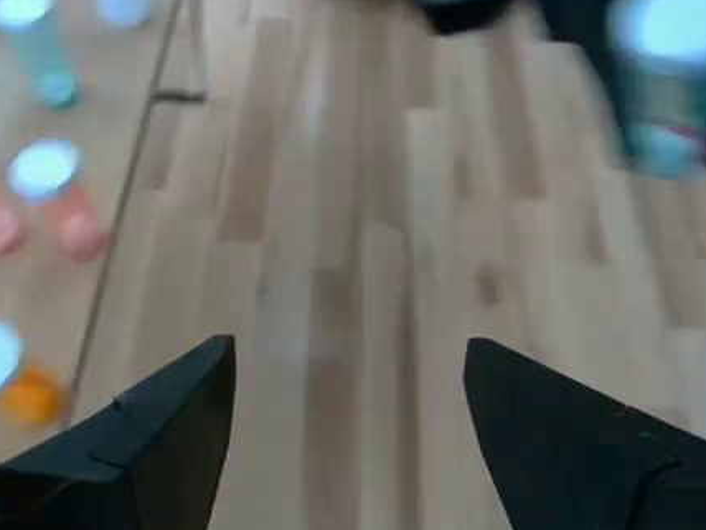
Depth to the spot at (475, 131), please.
556 millimeters.

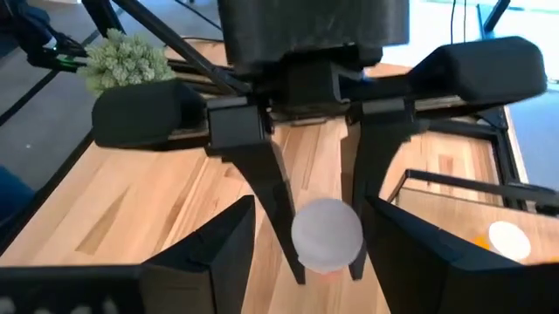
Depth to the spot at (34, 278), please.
34 millimeters.

